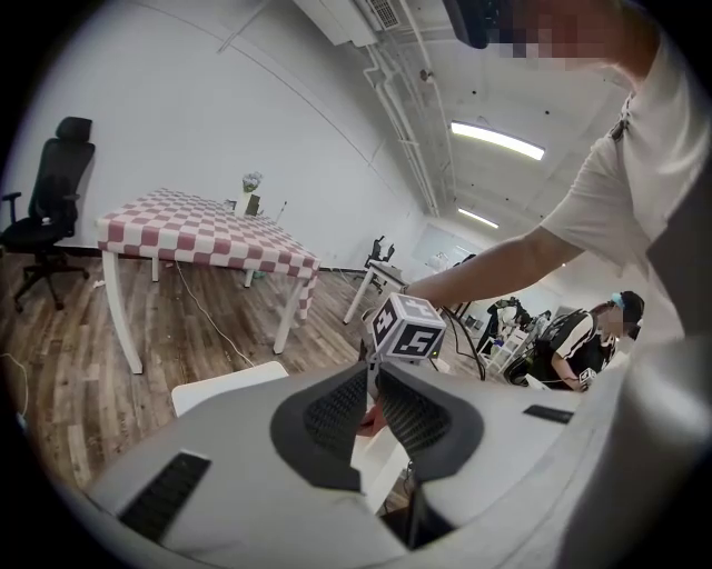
### Which is closer to the camera if you compare the surface at (433, 175) and the surface at (322, 271)?
surface at (322, 271)

### Tell which is farther away: the surface at (309, 212) or the surface at (428, 186).
surface at (428, 186)

### camera to the surface at (284, 170) distance pls
(Unit: feet) Digits only.
5.3

### Where along the depth axis is the surface at (332, 291), counting from the camera? (Unit: feet) Digits only.
7.6

### Estimate how far from the lens the surface at (316, 220) is. (Unit: feet) Digits only.
7.7

